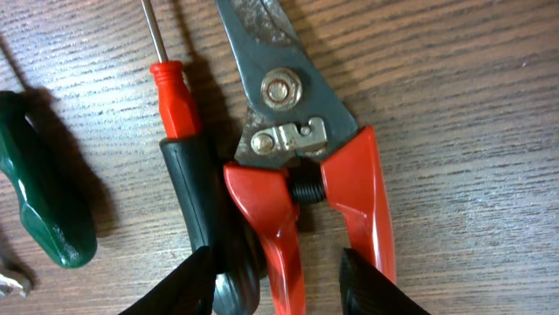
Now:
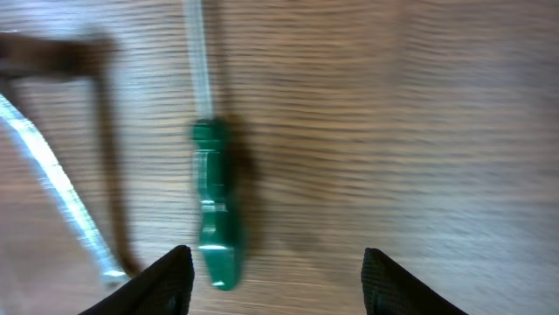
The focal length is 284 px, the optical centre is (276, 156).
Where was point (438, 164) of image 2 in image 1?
[233, 82]
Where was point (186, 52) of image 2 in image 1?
out of view
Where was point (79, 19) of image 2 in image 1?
out of view
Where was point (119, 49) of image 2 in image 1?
out of view
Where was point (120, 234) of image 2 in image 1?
out of view
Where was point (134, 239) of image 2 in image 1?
[7, 236]
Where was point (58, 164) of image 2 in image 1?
out of view
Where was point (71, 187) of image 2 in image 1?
out of view
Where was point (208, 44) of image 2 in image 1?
out of view
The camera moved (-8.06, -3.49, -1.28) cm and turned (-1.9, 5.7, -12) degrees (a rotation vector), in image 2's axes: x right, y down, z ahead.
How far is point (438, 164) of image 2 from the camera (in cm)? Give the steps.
Match in image 1: (233, 82)
Lens distortion: small
With the camera's turn undone = (233, 82) rotated by (1.9, -5.7, 12) degrees = (221, 60)
Shift in x = 221 - 438 = -217 px
Pixels from centre = 221 - 276 = -55 px
Depth = (focal length * move right - pixels from centre * move ahead) / shift = (284 * (-8.06) - (-55) * (-1.28)) / (-217) = (-2289.04 - 70.4) / (-217) = -2359.44 / (-217) = 10.9 cm
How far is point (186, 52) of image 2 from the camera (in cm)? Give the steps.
Match in image 1: out of view, so can't triangulate
Depth ≈ 10.5 cm
